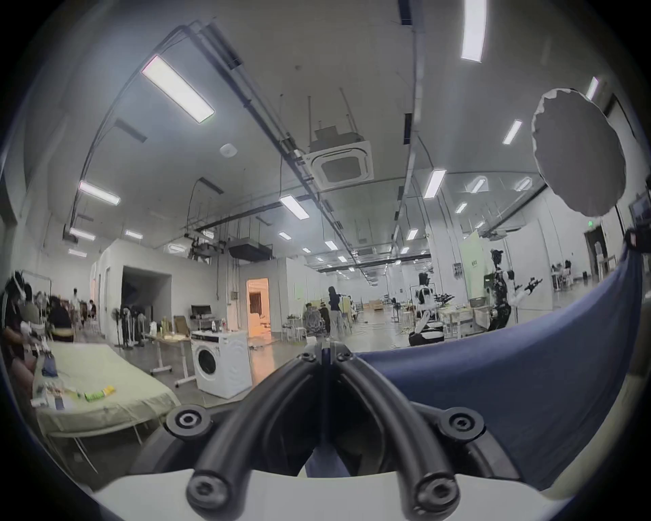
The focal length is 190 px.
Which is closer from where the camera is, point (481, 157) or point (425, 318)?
point (425, 318)

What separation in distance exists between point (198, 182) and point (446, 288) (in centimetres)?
879.9

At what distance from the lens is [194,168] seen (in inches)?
183.69

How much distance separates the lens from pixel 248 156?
4.764 meters

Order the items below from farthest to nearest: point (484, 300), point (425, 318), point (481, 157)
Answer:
point (481, 157), point (425, 318), point (484, 300)

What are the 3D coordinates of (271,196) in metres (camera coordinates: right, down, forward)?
(-2.027, -2.430, 6.780)

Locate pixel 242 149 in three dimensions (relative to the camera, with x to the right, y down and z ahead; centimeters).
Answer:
(-230.2, -311.3, 447.7)

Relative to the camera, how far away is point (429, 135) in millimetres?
4207

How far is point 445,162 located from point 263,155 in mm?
5923

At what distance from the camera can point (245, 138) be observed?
13.519 feet

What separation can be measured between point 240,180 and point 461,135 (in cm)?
720.4

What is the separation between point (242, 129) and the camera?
3.833 meters

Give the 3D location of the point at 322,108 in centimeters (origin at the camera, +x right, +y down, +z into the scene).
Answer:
(-6.1, -355.0, 355.6)

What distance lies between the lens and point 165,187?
5031 mm

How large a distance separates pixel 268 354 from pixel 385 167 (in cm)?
654.9

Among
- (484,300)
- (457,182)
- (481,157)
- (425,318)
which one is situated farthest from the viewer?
(457,182)

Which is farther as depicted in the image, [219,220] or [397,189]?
[397,189]

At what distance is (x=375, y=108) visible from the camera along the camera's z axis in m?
3.511

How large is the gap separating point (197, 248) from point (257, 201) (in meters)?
2.941

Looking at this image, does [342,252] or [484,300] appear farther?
[342,252]

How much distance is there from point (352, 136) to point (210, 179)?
5.142 m

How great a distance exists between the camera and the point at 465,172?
5589mm

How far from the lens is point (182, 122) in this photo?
3.064 meters
